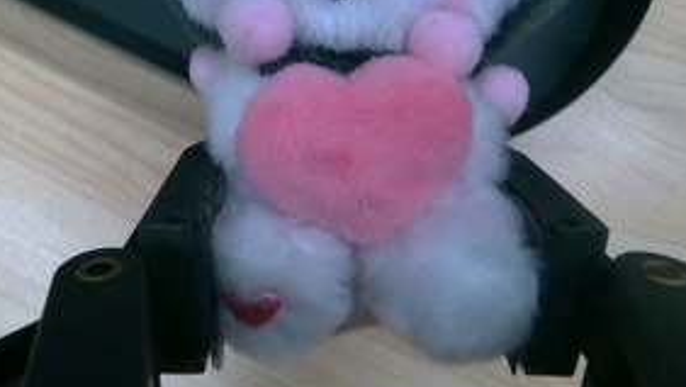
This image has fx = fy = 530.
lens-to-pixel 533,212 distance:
77 mm
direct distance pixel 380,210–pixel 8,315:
156 mm
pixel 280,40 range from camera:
64 mm
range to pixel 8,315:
165 mm
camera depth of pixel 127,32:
167 mm
